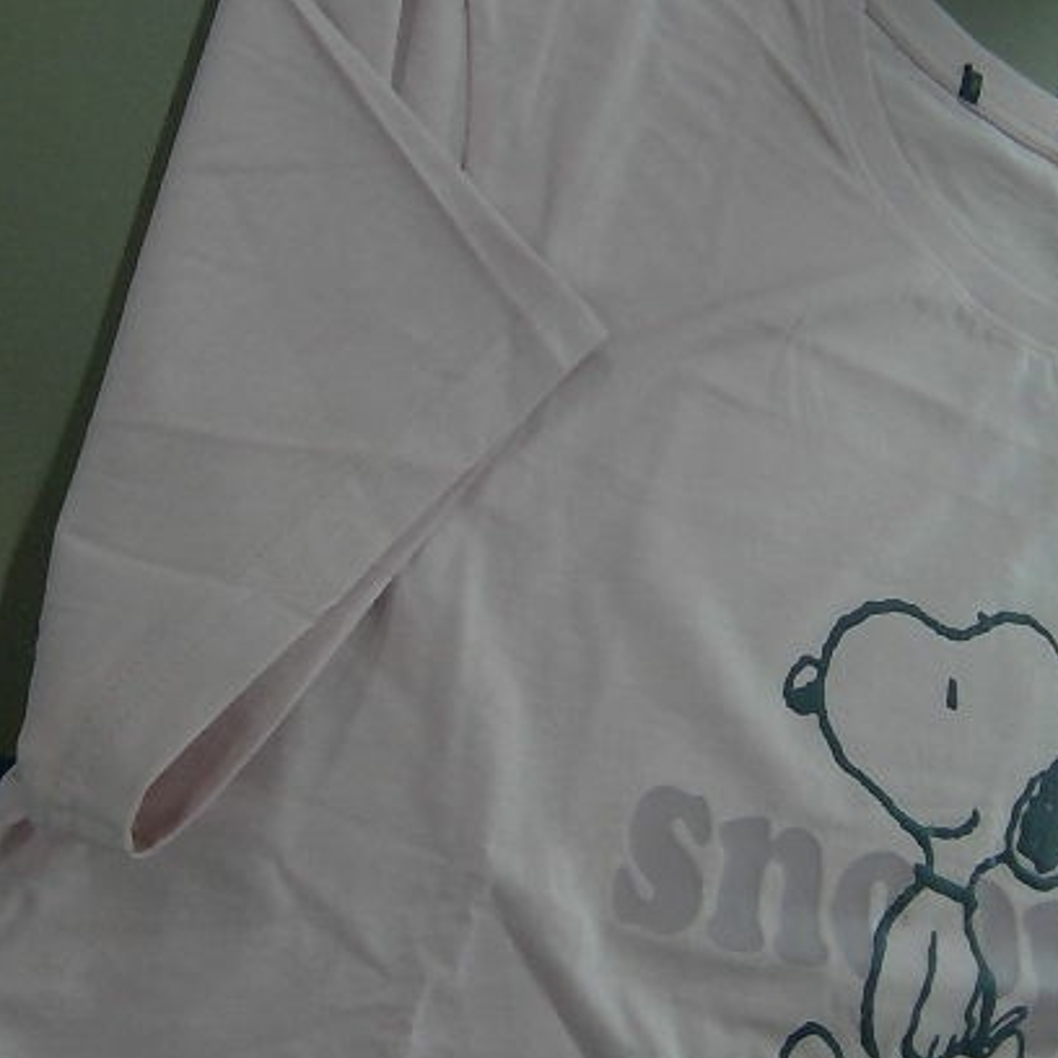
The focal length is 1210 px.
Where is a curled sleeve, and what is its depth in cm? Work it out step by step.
Position in the image: (338, 338)
Endpoints: (119, 332), (498, 448)
Apparent size = sqrt((498 - 119)**2 + (448 - 332)**2) = 396 px
True size ~ 9.4 cm
Distance = focal length * true size / apparent size = 1210 * 9.4 / 396 = 28.7 cm
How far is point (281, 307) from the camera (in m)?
0.282
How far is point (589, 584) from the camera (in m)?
0.306
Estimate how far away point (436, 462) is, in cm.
29.2
